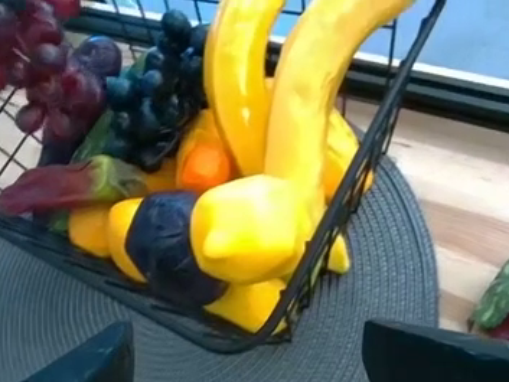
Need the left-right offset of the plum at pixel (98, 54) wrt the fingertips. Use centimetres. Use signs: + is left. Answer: 9.4
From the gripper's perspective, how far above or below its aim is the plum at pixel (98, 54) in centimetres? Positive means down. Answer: -7.7
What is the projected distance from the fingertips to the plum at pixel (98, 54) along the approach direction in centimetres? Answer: 28.6
